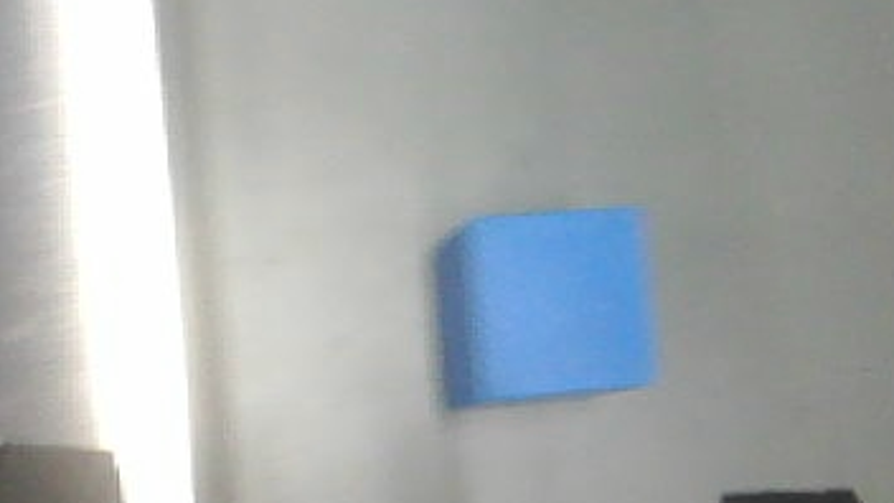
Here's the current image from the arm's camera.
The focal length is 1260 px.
**I'm curious how wide the blue block is. Use millimeters. A rough figure will do. Answer in JSON.**
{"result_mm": 43}

